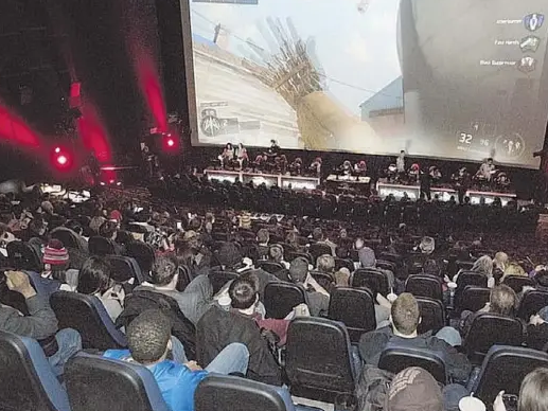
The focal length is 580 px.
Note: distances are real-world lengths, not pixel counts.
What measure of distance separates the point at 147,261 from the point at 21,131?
26.9 feet

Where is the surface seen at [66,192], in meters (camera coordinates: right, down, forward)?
(-4.84, -0.31, 13.59)

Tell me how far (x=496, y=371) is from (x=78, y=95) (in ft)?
44.5

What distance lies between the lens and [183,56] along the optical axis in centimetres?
1598

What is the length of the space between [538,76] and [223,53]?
7552 millimetres

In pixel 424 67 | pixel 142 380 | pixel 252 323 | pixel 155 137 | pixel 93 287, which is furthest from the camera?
pixel 155 137

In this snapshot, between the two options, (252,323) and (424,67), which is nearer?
(252,323)

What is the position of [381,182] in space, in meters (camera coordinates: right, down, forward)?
(2.59, -0.55, 13.89)

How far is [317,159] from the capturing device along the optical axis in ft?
47.5

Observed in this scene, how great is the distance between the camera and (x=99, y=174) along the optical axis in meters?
15.1

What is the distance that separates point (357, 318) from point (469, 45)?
944cm

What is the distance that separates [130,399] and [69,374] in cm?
39

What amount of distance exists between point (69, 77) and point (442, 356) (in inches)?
520

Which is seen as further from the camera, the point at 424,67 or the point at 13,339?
the point at 424,67

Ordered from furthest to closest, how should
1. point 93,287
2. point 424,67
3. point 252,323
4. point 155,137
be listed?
point 155,137 → point 424,67 → point 93,287 → point 252,323

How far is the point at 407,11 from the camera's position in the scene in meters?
12.8

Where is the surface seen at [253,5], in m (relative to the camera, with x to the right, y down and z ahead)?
(-0.48, -4.83, 13.91)

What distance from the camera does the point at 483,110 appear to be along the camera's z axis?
42.8 ft

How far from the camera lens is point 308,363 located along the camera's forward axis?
4215mm

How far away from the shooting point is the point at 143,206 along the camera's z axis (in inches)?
534

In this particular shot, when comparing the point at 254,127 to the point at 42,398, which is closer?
the point at 42,398

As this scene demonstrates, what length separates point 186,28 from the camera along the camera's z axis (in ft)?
49.2

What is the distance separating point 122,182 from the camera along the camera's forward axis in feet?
52.2
